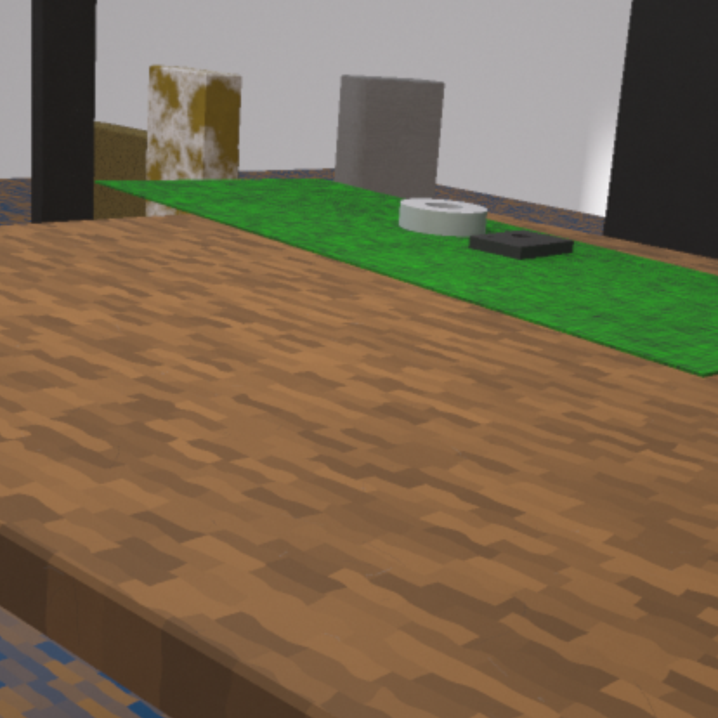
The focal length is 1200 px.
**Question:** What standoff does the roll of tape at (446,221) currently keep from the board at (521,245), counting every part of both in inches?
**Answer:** 1.4

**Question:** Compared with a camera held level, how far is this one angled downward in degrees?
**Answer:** 15

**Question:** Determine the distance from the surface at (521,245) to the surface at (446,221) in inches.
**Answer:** 3.7

